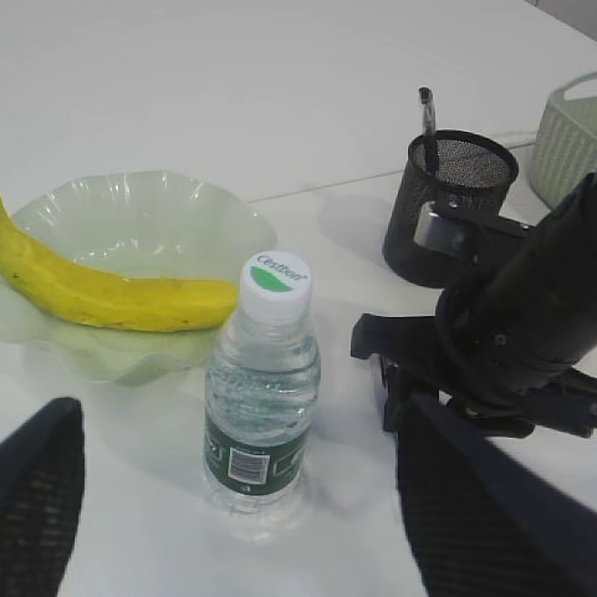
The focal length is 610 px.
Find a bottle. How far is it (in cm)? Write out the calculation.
Pixel: (264, 367)
Edge pixels: (207, 374), (316, 393)
Size in the image = sqrt((316 - 207)^2 + (393 - 374)^2) = 111 px
Physical size: about 5.5 cm
Depth = focal length * physical size / size in the image = 610 * 5.5 / 111 = 30.2 cm
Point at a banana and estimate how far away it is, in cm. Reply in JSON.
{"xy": [82, 295], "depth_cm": 45.0}
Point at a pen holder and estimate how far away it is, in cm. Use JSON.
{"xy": [474, 177], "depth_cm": 51.6}
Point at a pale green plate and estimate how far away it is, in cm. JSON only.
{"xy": [134, 224], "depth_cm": 53.1}
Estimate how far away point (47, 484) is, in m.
0.098
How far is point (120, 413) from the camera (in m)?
0.419
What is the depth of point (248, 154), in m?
0.664
